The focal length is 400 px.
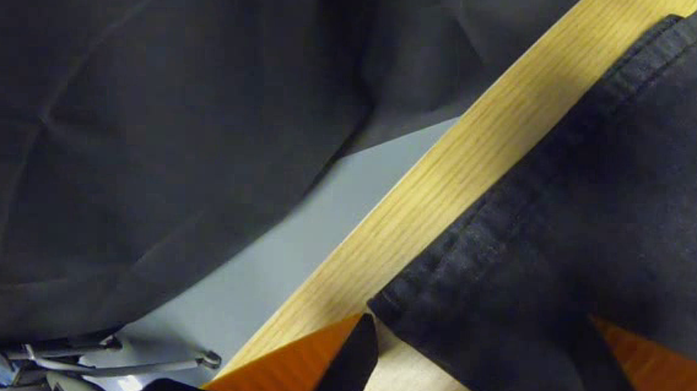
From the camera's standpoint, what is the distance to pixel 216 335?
1050 millimetres

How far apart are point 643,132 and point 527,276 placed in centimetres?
7.1

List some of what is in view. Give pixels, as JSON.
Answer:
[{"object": "jeans", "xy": [676, 228]}]

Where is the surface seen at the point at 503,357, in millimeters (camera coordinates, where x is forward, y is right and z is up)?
(117, 48, -65)

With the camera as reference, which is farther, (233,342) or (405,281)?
(233,342)

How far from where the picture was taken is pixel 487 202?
0.123 meters

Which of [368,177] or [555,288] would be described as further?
[368,177]

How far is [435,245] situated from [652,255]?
0.076 m

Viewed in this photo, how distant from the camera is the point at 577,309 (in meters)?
0.110

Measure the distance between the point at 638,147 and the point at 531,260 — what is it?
0.194ft

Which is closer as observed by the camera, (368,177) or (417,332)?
(417,332)

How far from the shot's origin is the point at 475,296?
0.405ft

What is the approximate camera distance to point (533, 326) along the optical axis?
115 mm

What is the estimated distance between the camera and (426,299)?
0.419ft

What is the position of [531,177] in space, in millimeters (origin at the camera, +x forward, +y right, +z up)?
(119, 60, 7)

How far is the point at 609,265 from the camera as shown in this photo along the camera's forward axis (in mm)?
108

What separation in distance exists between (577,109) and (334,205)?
0.888 m

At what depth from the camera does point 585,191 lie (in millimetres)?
113
